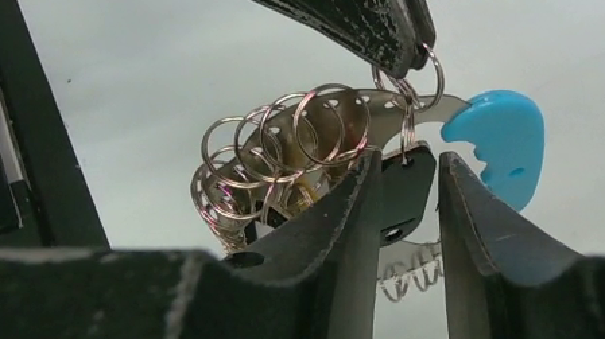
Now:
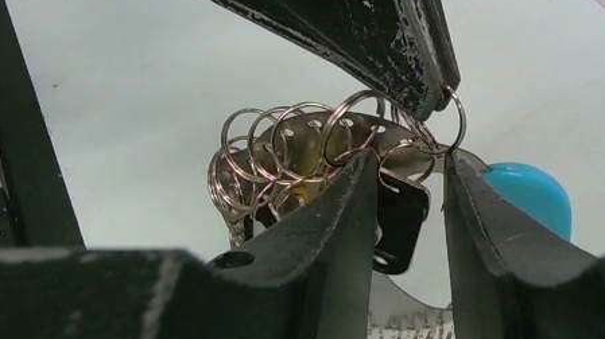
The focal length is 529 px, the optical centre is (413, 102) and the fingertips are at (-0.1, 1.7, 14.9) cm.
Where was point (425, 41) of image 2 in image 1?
out of view
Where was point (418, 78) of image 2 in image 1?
[392, 36]
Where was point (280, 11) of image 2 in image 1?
out of view
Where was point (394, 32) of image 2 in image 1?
out of view
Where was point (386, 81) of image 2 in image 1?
[362, 41]
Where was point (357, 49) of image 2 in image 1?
[333, 11]
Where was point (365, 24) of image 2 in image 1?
out of view
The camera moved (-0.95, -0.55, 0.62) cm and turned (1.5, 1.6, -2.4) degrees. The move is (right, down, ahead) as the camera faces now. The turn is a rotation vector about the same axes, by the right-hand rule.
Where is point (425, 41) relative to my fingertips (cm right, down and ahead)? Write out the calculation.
Same point in image 1: out of view, so can't triangulate
Estimated depth ≈ 13.5 cm
Right of the camera = (x − centre x) × depth ÷ focal length = (425 − 413) × 13.5 ÷ 529 = 0.3 cm
Down from the camera = (y − centre y) × depth ÷ focal length = (41 − 102) × 13.5 ÷ 529 = -1.6 cm
Offset = (right, down, depth) − fingertips = (0.3, -1.6, 13.5) − (-0.1, 1.7, 14.9) = (0.4, -3.3, -1.4) cm
Would closing now pinch that exact spot? no
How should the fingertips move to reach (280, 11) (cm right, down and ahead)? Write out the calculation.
Same point in image 1: out of view, so can't triangulate
Estimated depth ≈ 15.0 cm
Right of the camera = (x − centre x) × depth ÷ focal length = (280 − 413) × 15.0 ÷ 529 = -3.8 cm
Down from the camera = (y − centre y) × depth ÷ focal length = (11 − 102) × 15.0 ÷ 529 = -2.6 cm
Offset = (right, down, depth) − fingertips = (-3.8, -2.6, 15.0) − (-0.1, 1.7, 14.9) = (-3.7, -4.3, 0.1) cm
Would closing now pinch that exact spot? no
